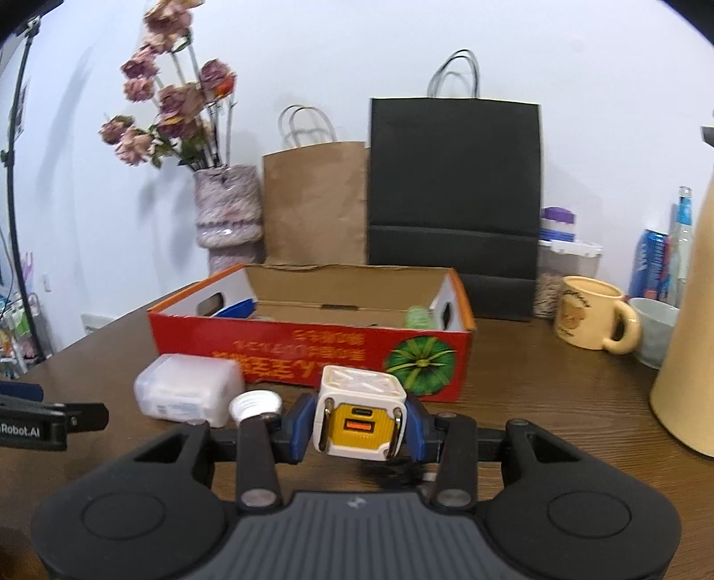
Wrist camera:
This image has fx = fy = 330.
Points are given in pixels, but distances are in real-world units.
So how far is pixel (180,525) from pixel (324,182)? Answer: 0.547 meters or so.
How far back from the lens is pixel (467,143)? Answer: Roughly 0.396 meters from the viewpoint.
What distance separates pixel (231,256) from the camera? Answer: Close to 0.571 meters.
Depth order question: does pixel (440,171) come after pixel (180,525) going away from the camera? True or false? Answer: True
